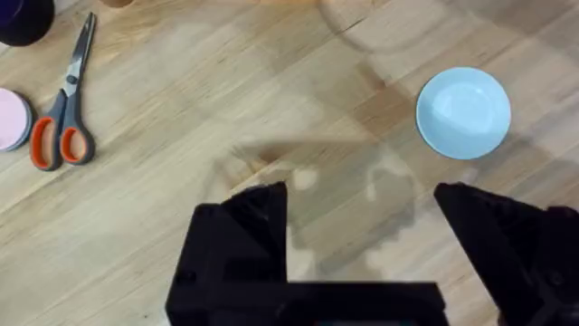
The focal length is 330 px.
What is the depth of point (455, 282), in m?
0.407
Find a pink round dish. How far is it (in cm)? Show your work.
Position in the image: (14, 118)
Endpoints: (17, 92), (17, 148)
Apparent size = 148 − 92 = 56 px
Actual size ≈ 7.1 cm
Depth = focal length × actual size / apparent size = 330 × 7.1 / 56 = 41.8 cm
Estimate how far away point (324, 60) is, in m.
0.423
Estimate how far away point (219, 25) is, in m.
0.428
